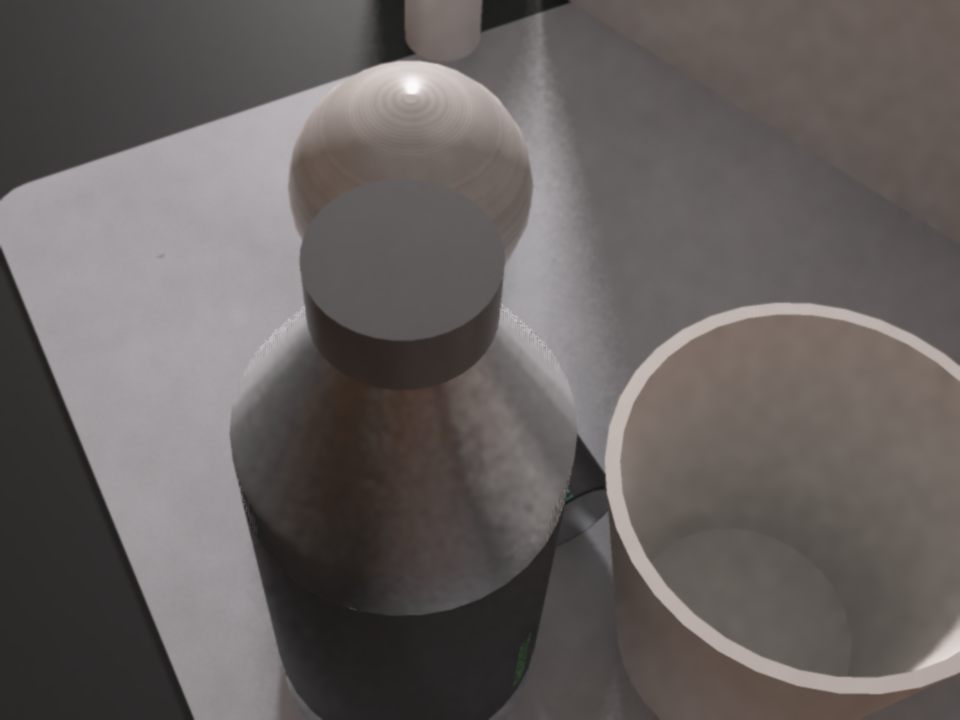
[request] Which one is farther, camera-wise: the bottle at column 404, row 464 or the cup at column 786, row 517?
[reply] the cup
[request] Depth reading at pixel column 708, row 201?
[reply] about 39.7 centimetres
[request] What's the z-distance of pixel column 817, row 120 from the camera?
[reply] about 40.0 centimetres
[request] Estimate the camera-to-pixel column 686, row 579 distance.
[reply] about 32.1 centimetres
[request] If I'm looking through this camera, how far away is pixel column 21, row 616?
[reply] about 31.5 centimetres
